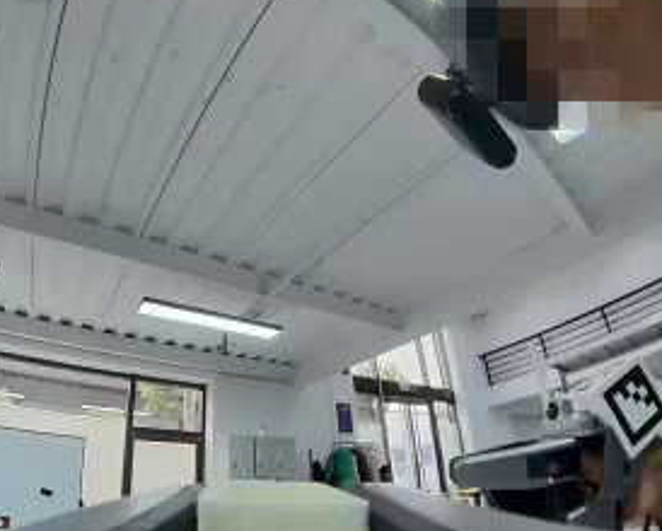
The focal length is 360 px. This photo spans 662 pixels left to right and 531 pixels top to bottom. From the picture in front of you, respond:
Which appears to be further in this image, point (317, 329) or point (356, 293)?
point (317, 329)

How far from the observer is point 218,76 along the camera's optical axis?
151.8cm

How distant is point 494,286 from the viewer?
10.532 ft

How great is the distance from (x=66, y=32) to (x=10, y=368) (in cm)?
359.9

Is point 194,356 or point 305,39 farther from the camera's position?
point 194,356

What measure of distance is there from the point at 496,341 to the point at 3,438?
9.483 m

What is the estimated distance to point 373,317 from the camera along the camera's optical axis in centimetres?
358.2

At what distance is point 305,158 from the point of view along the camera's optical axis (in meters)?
2.007

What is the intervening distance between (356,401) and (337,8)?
568.3 centimetres

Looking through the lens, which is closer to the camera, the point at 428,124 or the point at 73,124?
the point at 73,124

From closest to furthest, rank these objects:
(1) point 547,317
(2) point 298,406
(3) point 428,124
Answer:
(3) point 428,124, (2) point 298,406, (1) point 547,317

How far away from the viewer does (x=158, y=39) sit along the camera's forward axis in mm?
1314

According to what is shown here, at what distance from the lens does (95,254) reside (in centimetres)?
203.5

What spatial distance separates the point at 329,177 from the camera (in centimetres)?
215.9

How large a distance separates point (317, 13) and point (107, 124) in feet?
3.648

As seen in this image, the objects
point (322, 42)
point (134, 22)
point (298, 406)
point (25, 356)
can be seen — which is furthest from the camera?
point (298, 406)

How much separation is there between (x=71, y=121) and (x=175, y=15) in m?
0.767

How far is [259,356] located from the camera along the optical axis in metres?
4.564

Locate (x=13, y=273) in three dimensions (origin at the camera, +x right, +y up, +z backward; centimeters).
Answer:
(-263.4, 0.3, -236.3)

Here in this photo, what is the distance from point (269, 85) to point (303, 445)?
4459 mm

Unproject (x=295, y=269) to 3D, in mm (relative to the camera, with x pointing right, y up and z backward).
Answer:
(-276, -26, -2912)

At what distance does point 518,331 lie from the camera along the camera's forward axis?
8322mm

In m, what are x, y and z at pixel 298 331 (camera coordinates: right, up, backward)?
(-0.352, -0.735, -3.986)
